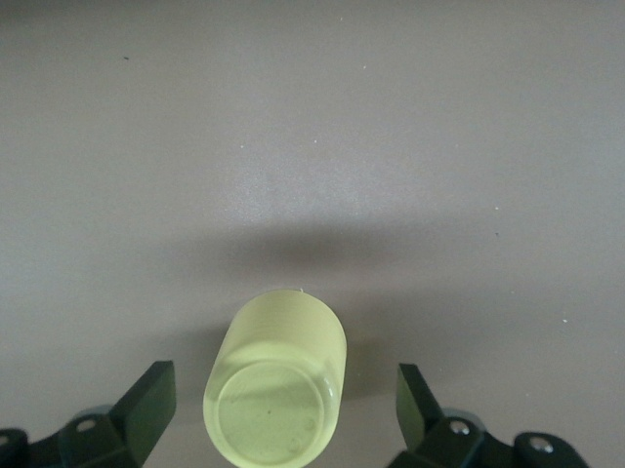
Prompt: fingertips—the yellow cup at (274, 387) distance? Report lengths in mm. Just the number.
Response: 13

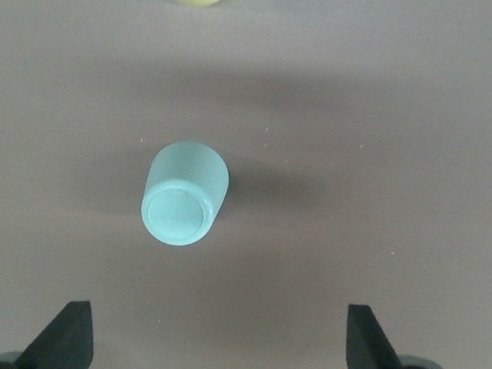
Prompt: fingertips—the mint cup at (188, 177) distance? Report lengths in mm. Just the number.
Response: 185

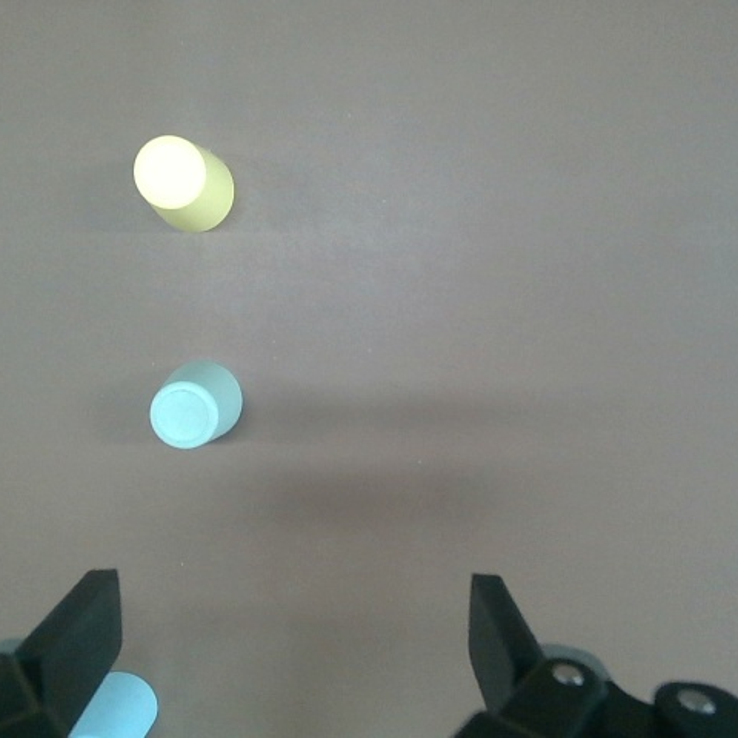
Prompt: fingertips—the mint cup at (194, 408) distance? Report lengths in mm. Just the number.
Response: 342

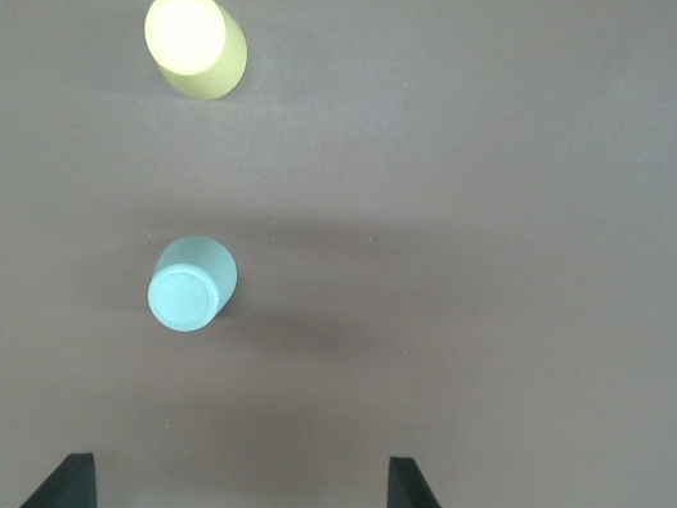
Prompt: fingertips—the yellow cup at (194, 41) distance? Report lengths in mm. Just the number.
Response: 297

